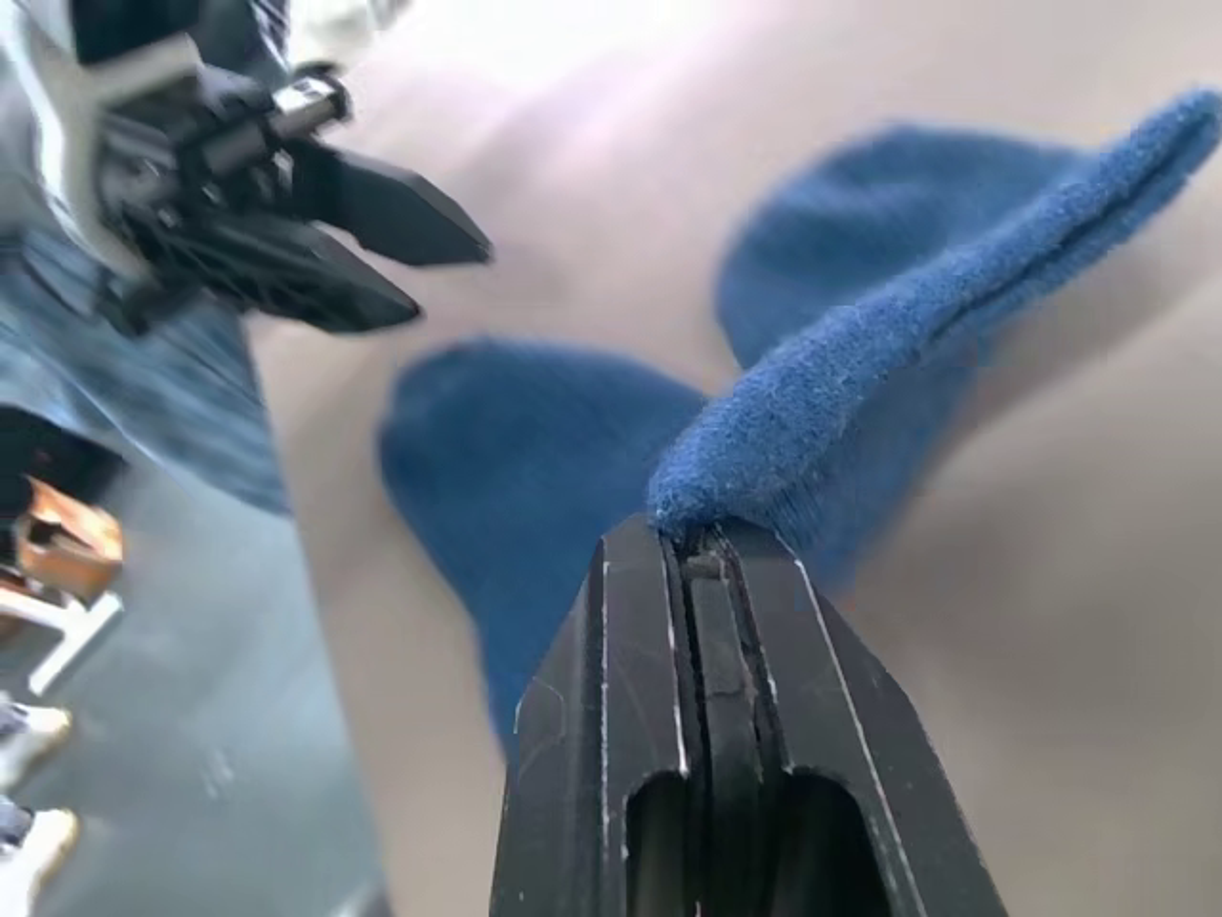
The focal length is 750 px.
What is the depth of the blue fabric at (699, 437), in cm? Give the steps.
True size ≈ 18.1 cm
Endpoints: (441, 568), (1169, 200)
Size in the image = √((1169 - 441)² + (568 - 200)²) = 816 px
Distance = focal length × true size / size in the image = 750 × 18.1 / 816 = 16.6 cm
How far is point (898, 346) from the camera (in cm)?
11.3
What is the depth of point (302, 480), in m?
0.275
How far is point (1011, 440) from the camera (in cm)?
14.6
